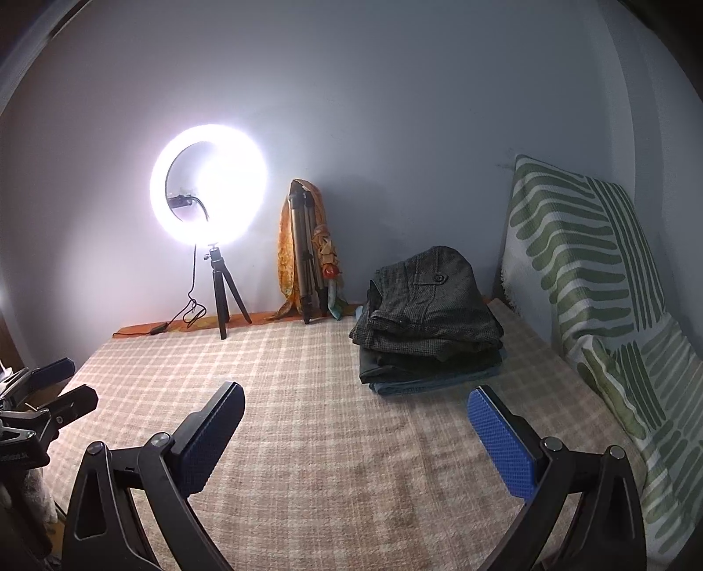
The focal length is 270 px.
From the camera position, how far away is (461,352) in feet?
1.189

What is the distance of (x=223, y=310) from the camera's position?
57.2 centimetres

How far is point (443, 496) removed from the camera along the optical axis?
0.217 meters

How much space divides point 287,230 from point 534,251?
57.6 centimetres

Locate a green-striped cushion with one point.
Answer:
[589,272]

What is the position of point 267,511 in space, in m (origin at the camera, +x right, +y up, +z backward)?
(-0.085, -0.208, -0.204)

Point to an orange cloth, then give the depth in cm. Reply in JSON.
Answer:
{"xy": [286, 252], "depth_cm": 59.1}

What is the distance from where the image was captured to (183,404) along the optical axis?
0.343m

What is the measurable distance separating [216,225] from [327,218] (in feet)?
0.814

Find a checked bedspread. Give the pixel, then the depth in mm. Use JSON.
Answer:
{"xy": [317, 395], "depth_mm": 381}

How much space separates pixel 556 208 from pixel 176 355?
91.9cm

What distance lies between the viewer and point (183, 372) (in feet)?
1.373

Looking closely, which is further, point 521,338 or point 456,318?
point 521,338

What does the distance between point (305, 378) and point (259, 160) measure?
18.37 inches

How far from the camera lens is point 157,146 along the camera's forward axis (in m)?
0.457

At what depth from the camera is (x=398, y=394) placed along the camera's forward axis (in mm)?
378

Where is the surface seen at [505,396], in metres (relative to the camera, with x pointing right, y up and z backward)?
(0.229, -0.140, -0.347)

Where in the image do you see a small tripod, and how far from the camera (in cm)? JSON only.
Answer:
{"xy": [219, 284], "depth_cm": 55.1}

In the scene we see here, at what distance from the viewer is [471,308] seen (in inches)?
15.22
